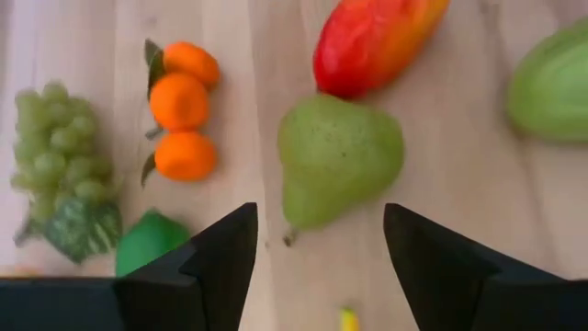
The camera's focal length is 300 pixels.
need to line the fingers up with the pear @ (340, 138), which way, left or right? right
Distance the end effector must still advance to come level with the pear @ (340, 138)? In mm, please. 59 mm
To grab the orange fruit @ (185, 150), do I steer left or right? left
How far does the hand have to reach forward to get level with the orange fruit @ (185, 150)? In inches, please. 4 in
